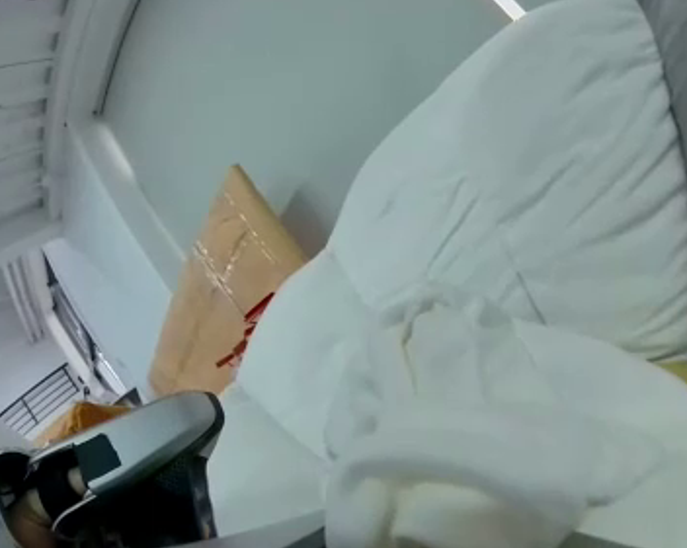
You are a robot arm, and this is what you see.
The spot at pixel 617,324 has a depth from the camera of 15.7 cm.
The spot at pixel 520,236 is at a depth of 22.9 cm.
The estimated depth of the spot at pixel 176,330 from the camera is 163.2 cm.
The actual distance between the spot at pixel 666,279 and the spot at pixel 467,104 is close to 25.9 cm.
Relative to the camera, the spot at pixel 666,279 sits at a depth of 12.9 cm.
The direct distance between the spot at pixel 432,277 and the spot at pixel 520,236 works out to 9.4 cm.
Relative to the camera, the spot at pixel 467,104 sits at a depth of 29.6 cm.
